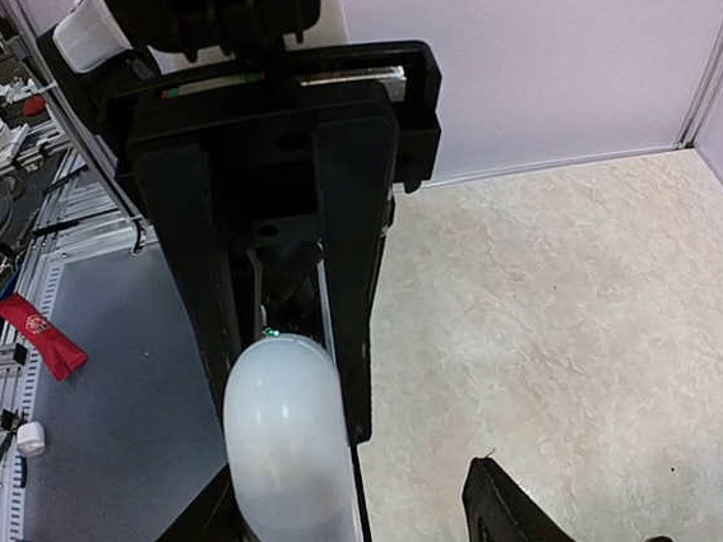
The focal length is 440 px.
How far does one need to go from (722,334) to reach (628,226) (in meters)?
0.21

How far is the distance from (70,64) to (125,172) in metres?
0.32

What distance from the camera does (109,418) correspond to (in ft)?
1.57

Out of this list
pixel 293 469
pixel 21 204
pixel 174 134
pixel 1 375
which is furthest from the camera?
pixel 21 204

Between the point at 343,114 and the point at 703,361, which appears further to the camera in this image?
the point at 703,361

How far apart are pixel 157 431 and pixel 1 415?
0.902ft

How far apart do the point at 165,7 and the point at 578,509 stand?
0.50 m

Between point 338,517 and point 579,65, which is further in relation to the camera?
point 579,65

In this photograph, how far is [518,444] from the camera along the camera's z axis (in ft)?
1.38

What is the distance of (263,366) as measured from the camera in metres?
0.08

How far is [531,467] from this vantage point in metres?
0.40

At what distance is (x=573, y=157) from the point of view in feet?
2.23

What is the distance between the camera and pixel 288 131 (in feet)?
0.35

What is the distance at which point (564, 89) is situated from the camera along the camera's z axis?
0.57 meters

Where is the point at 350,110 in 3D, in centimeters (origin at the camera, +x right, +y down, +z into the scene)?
(-0.3, -3.9, 10.0)

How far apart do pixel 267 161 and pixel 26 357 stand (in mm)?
684

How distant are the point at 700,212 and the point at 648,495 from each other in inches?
17.96

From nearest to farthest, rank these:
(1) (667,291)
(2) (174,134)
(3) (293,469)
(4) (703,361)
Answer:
1. (3) (293,469)
2. (2) (174,134)
3. (4) (703,361)
4. (1) (667,291)

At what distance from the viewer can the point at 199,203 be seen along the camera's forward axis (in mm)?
95

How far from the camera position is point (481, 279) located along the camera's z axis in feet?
1.76

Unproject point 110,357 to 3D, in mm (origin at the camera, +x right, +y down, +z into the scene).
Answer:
(-348, 122, 528)

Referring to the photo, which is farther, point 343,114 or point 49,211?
point 49,211

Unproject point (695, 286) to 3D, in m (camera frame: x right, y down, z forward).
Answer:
(0.470, 0.025, 0.488)
